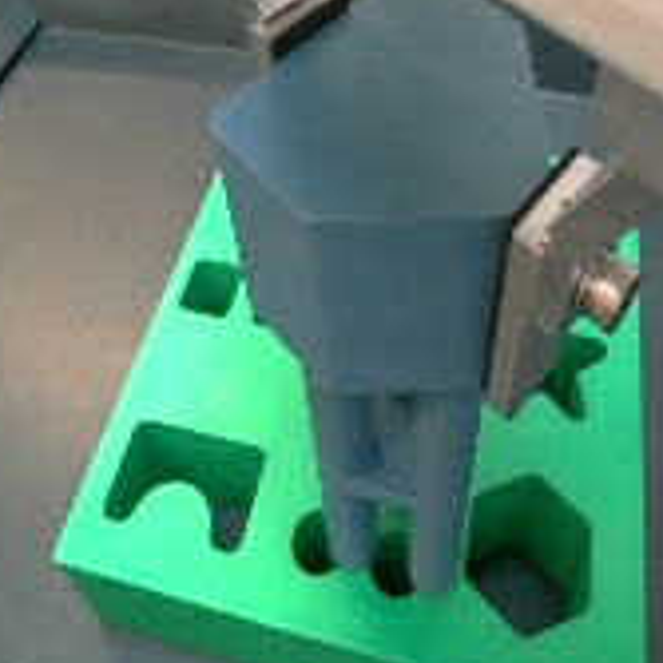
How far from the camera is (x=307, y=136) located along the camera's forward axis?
0.441ft

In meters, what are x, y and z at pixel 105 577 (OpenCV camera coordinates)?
(-0.089, 0.073, 0.244)

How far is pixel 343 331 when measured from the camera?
0.140 metres

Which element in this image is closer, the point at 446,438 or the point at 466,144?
the point at 466,144

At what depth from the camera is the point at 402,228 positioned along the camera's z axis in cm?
12.2

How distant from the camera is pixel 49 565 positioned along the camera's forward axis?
0.302m

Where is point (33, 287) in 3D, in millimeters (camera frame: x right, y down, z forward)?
(-184, -20, 398)

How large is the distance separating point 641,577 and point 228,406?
179 millimetres

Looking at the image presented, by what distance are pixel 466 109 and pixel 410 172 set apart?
0.021 metres

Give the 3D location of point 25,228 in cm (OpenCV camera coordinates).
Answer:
(-20.1, -5.0, 42.6)

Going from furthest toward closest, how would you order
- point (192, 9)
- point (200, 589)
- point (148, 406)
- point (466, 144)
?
point (192, 9)
point (148, 406)
point (200, 589)
point (466, 144)

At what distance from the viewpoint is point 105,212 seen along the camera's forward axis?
429 mm

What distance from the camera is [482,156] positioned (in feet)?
0.421

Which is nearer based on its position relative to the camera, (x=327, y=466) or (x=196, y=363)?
(x=327, y=466)

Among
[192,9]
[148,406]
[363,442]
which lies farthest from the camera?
[192,9]

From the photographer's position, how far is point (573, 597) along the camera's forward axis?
0.251 m

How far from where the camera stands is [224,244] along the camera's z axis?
332 mm

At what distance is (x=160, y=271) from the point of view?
0.396 meters

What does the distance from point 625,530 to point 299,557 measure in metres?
0.132

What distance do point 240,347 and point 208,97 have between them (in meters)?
0.240

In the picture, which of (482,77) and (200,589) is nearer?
(482,77)

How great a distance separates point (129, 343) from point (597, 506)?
0.264 meters

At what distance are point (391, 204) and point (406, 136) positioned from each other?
0.017m
